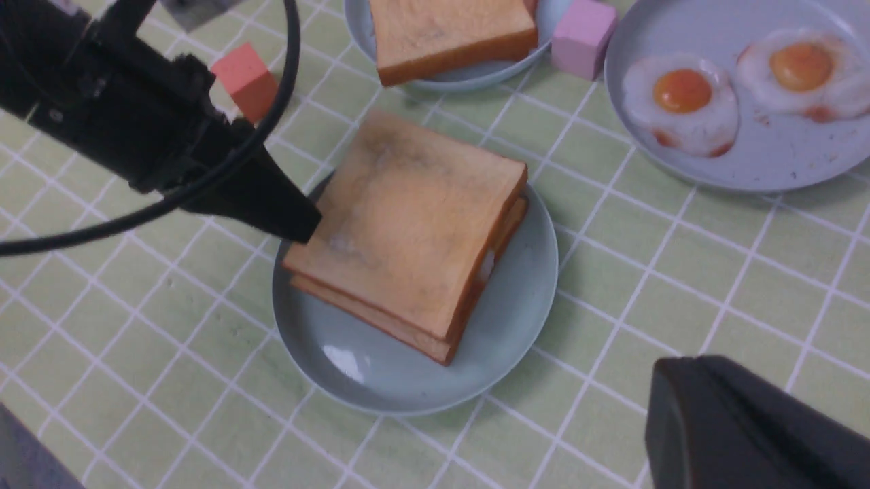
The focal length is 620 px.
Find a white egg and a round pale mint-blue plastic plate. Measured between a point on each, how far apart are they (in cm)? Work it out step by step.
White egg: pixel (699, 131), depth ≈ 41.0 cm
Round pale mint-blue plastic plate: pixel (481, 75), depth ≈ 45.8 cm
Offset in the image plane ≈ 15.0 cm
Depth offset = 45.8 - 41.0 = 4.8 cm
Straight-line distance = √(offset in the image plane² + depth offset²) = √(15.0² + 4.8²) = 15.7 cm
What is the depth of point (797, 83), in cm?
41.3
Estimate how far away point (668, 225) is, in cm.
39.7
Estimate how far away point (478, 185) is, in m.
0.370
